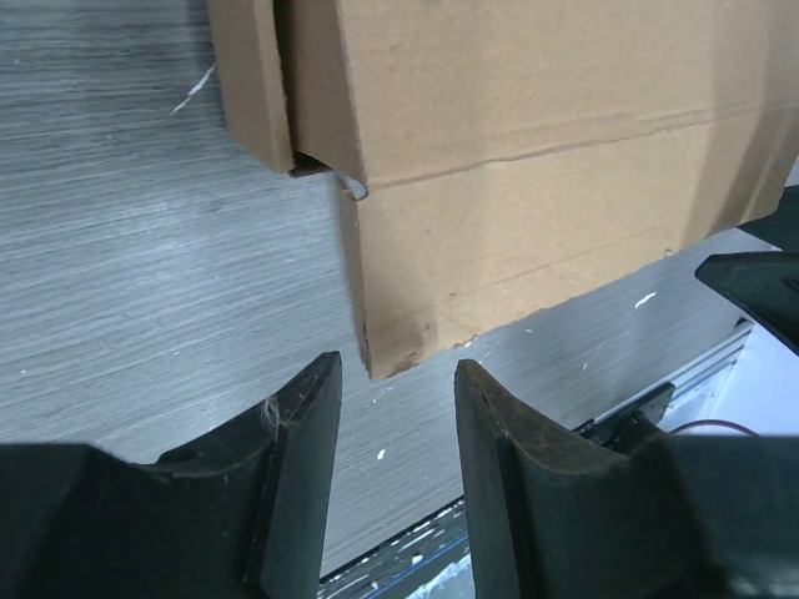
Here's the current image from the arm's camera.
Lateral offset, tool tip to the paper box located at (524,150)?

0.038 m to the right

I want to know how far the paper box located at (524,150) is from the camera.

Around 0.139 m

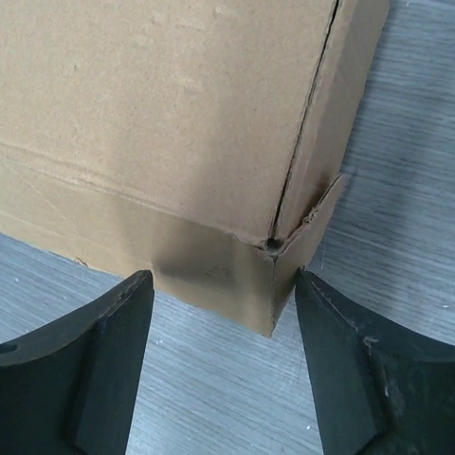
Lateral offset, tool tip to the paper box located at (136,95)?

0.027 m to the left

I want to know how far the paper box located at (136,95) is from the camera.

Around 0.122 m

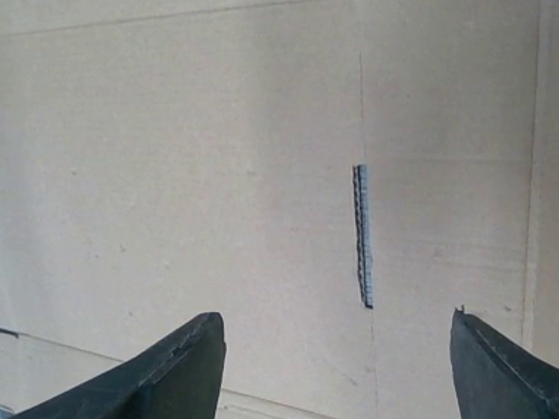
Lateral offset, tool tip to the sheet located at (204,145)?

0.058 m to the left

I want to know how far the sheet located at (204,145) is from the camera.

Around 0.249 m

